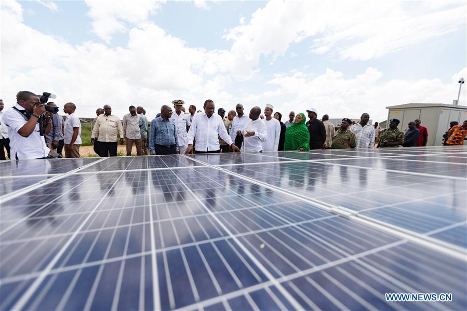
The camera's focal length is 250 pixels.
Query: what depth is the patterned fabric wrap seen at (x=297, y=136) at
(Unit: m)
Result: about 4.48 m
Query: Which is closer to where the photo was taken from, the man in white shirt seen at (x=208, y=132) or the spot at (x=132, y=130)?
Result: the man in white shirt seen at (x=208, y=132)
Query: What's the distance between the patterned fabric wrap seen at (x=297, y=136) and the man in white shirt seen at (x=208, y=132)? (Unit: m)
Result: about 1.59 m
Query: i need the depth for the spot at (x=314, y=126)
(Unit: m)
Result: about 5.06 m
